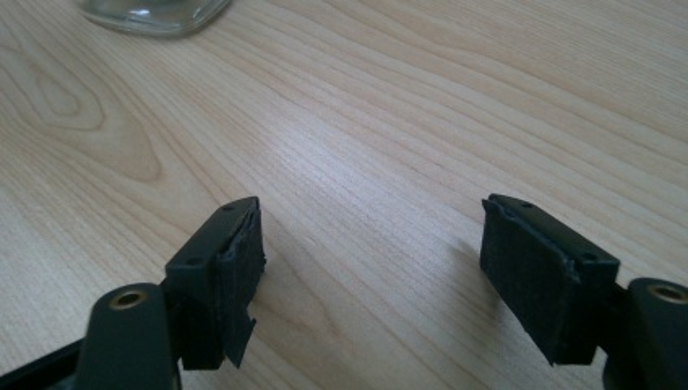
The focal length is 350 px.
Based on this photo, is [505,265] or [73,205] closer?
[505,265]

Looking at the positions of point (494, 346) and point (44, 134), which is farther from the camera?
point (44, 134)

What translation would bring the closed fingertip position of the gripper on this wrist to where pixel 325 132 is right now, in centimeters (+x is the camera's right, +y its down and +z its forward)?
(-1.6, -3.0, 2.2)

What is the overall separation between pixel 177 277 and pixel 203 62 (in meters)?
0.121

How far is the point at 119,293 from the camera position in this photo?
0.198ft

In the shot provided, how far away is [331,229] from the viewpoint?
0.376 feet

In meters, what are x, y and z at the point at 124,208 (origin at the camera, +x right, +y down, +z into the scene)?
(-0.074, 0.005, 0.118)

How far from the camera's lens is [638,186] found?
0.121m

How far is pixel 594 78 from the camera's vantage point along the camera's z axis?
0.147 metres

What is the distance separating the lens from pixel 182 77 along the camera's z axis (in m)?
0.149

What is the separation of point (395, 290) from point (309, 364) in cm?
3.2

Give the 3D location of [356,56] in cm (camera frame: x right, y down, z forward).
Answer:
(0.6, -6.1, 15.5)

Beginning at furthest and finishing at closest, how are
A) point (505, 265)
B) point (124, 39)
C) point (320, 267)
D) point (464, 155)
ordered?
1. point (124, 39)
2. point (464, 155)
3. point (320, 267)
4. point (505, 265)

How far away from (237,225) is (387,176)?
0.063 metres

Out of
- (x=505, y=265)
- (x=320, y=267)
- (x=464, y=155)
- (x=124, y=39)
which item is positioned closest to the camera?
(x=505, y=265)

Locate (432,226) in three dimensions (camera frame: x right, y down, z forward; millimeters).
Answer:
(29, 10, 115)

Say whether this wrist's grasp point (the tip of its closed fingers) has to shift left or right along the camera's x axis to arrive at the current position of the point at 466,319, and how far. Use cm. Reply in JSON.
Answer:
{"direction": "right", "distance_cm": 2.6}

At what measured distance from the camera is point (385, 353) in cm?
9.6

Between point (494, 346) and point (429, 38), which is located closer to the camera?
point (494, 346)

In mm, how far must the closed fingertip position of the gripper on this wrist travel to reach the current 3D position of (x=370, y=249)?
11

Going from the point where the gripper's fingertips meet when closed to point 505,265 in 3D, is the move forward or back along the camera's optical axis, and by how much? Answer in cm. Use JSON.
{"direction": "back", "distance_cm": 3.2}

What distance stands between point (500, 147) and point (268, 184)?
86mm

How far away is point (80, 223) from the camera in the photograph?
115 millimetres

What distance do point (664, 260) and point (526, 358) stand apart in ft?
0.183

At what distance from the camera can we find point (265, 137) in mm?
133

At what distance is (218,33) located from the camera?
0.535 ft

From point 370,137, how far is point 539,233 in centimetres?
7.5
